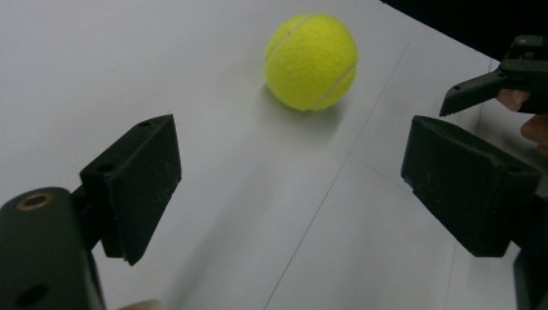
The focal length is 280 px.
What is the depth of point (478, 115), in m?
0.276
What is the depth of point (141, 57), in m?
0.216
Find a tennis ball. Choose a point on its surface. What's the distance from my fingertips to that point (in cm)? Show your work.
Where the fingertips would meet: pixel (286, 142), depth ≈ 10.8 cm
Tennis ball: pixel (310, 54), depth ≈ 17.3 cm
Ahead = object depth - fingertip depth = 17.3 - 10.8 = 6.5 cm
Right of the fingertips ≈ 1.8 cm
Down from the fingertips ≈ -5.7 cm
Straight-line distance = √(ahead² + right² + down²) = √(6.5² + 1.8² + (-5.7)²) = 8.8 cm
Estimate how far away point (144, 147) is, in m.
0.078
